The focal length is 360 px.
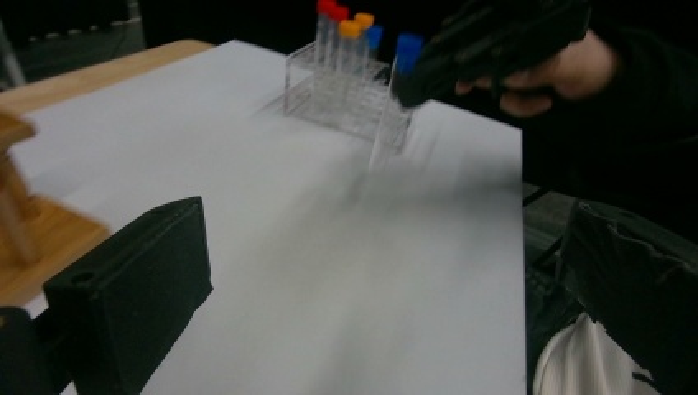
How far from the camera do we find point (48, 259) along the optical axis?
0.729ft

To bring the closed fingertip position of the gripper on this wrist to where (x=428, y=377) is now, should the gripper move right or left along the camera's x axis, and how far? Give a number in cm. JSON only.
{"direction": "right", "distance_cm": 4.0}

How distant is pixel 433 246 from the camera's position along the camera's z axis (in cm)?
31.0

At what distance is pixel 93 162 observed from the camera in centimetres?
32.1

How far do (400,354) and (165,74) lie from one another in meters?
0.463

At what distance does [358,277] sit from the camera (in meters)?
0.270

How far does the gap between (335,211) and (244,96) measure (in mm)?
241

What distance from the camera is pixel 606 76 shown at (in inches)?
10.38

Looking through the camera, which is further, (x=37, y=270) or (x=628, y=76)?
(x=628, y=76)

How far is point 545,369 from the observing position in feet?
0.797

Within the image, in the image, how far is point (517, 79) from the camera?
0.245 meters

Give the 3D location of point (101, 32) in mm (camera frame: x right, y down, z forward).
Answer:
(-1476, -990, 2111)

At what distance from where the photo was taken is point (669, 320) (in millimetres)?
62

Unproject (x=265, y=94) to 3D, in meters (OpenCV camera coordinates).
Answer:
(-0.112, -0.140, 0.482)

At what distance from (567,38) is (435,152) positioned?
0.219 m

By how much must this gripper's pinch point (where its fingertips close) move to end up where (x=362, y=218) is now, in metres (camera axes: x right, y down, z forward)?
(0.003, 0.010, 0.210)

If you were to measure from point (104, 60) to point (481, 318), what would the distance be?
7.386 feet

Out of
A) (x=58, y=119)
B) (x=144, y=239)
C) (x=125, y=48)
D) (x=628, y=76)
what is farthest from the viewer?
(x=125, y=48)

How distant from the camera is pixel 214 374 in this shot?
0.658 ft

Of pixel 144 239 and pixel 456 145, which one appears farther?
pixel 456 145

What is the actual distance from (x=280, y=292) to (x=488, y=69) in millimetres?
203

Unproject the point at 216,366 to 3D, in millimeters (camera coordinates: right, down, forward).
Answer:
(-76, 97, 204)

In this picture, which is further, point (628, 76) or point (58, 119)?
point (58, 119)

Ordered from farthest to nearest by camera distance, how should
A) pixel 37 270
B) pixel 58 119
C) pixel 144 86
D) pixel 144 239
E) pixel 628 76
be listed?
1. pixel 144 86
2. pixel 58 119
3. pixel 628 76
4. pixel 37 270
5. pixel 144 239

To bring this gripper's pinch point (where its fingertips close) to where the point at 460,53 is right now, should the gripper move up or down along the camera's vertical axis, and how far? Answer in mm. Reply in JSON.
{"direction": "up", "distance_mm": 105}

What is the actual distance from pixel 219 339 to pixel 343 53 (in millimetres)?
308

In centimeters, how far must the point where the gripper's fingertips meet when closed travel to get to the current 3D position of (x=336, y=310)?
15.0
